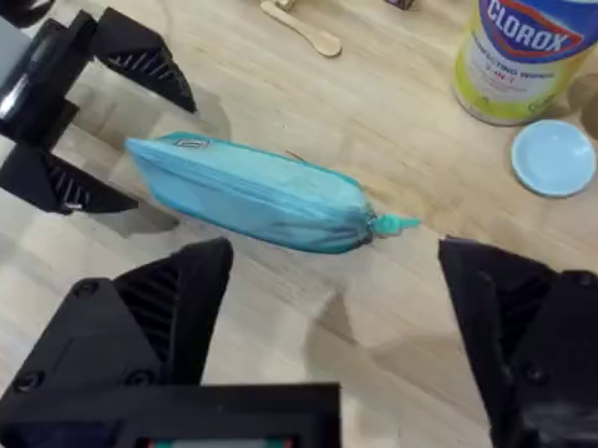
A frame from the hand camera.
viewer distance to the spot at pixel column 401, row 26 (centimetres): 50
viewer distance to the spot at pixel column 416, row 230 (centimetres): 44
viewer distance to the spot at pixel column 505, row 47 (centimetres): 35
